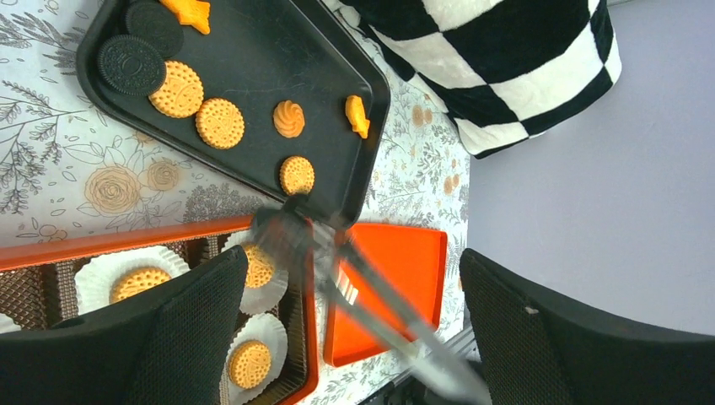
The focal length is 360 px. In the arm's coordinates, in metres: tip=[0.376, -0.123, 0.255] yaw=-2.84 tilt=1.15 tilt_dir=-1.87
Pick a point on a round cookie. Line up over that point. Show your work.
Round cookie: at (177, 99)
Spot straight below the gripper: (127, 224)
Error right in the image ≈ 0.034 m
Error up in the image ≈ 0.109 m
Image right, in the arm's axes = (cos(yaw), sin(yaw)) = (cos(-2.84), sin(-2.84)) = (-0.955, -0.297)
Image up, in the arm's axes = (-sin(yaw), cos(yaw)) = (0.297, -0.955)
Move = error right × image right + error up × image up = 0.034 × (-0.955, -0.297) + 0.109 × (0.297, -0.955) = (0.000, -0.114) m
Goal = tip + move = (0.376, -0.123) + (0.000, -0.114) = (0.376, -0.237) m
Length of the move = √(0.000² + (-0.114)²) = 0.114 m
Lined up to begin with (within 0.02 m)? 0.114 ≥ 0.02, so no
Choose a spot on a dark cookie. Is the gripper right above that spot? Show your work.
Dark cookie: at (130, 62)
Spot straight below the gripper: (127, 224)
Error right in the image ≈ -0.007 m
Error up in the image ≈ 0.127 m
Image right, in the arm's axes = (cos(yaw), sin(yaw)) = (cos(-2.84), sin(-2.84)) = (-0.955, -0.297)
Image up, in the arm's axes = (-sin(yaw), cos(yaw)) = (0.297, -0.955)
Move = error right × image right + error up × image up = -0.007 × (-0.955, -0.297) + 0.127 × (0.297, -0.955) = (0.044, -0.119) m
Goal = tip + move = (0.376, -0.123) + (0.044, -0.119) = (0.420, -0.242) m
Length of the move = √(0.044² + (-0.119)²) = 0.127 m
Lined up (within 0.02 m)? 0.127 ≥ 0.02, so no
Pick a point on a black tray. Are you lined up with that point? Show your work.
Black tray: at (279, 54)
Spot straight below the gripper: (127, 224)
Error right in the image ≈ 0.152 m
Error up in the image ≈ 0.187 m
Image right, in the arm's axes = (cos(yaw), sin(yaw)) = (cos(-2.84), sin(-2.84)) = (-0.955, -0.297)
Image up, in the arm's axes = (-sin(yaw), cos(yaw)) = (0.297, -0.955)
Move = error right × image right + error up × image up = 0.152 × (-0.955, -0.297) + 0.187 × (0.297, -0.955) = (-0.090, -0.224) m
Goal = tip + move = (0.376, -0.123) + (-0.090, -0.224) = (0.286, -0.347) m
Length of the move = √((-0.090)² + (-0.224)²) = 0.241 m
Lined up (within 0.02 m)? 0.241 ≥ 0.02, so no
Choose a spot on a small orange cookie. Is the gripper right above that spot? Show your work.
Small orange cookie: at (219, 118)
Spot straight below the gripper: (127, 224)
Error right in the image ≈ 0.074 m
Error up in the image ≈ 0.099 m
Image right, in the arm's axes = (cos(yaw), sin(yaw)) = (cos(-2.84), sin(-2.84)) = (-0.955, -0.297)
Image up, in the arm's axes = (-sin(yaw), cos(yaw)) = (0.297, -0.955)
Move = error right × image right + error up × image up = 0.074 × (-0.955, -0.297) + 0.099 × (0.297, -0.955) = (-0.041, -0.117) m
Goal = tip + move = (0.376, -0.123) + (-0.041, -0.117) = (0.335, -0.240) m
Length of the move = √((-0.041)² + (-0.117)²) = 0.124 m
Lined up (within 0.02 m)? 0.124 ≥ 0.02, so no
